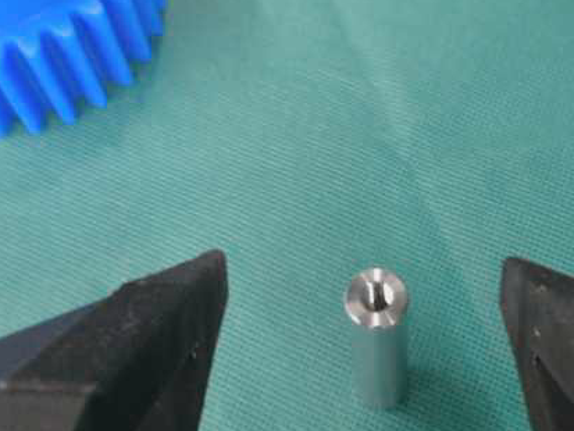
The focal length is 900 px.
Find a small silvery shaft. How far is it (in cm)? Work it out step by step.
Pixel: (375, 302)
Endpoints: (352, 338), (405, 338)
Size in the image = 405 - 352 = 53 px
Real size ~ 1.0 cm
Depth = focal length * real size / size in the image = 900 * 1.0 / 53 = 17.0 cm
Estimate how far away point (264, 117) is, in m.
0.244
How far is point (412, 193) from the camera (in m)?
0.231
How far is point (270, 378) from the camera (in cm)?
20.8
